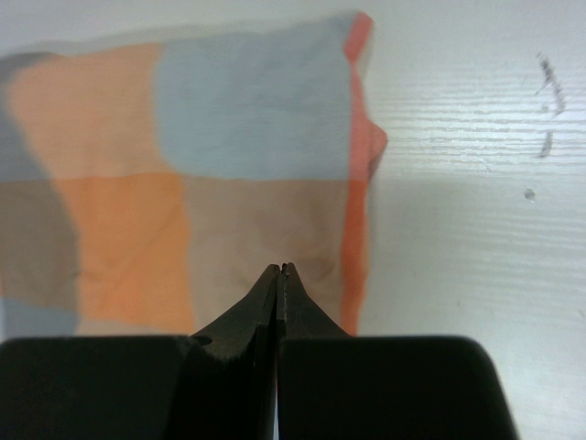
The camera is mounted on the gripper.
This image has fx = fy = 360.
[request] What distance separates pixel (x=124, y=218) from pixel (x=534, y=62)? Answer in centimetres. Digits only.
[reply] 24.8
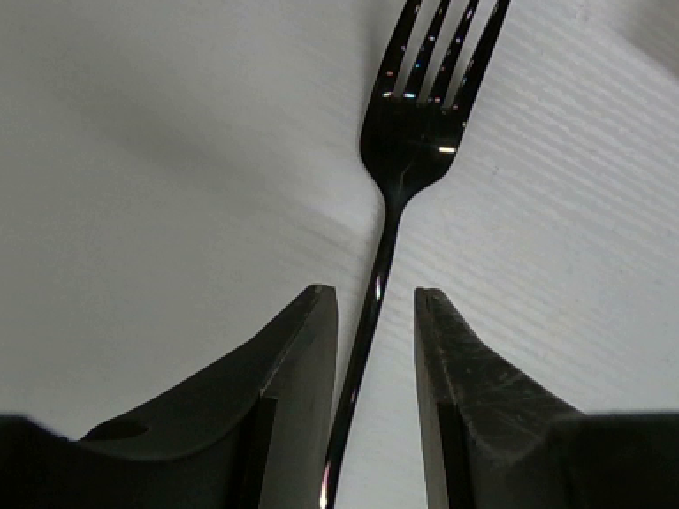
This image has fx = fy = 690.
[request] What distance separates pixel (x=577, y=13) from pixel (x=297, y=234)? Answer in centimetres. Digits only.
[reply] 8.5
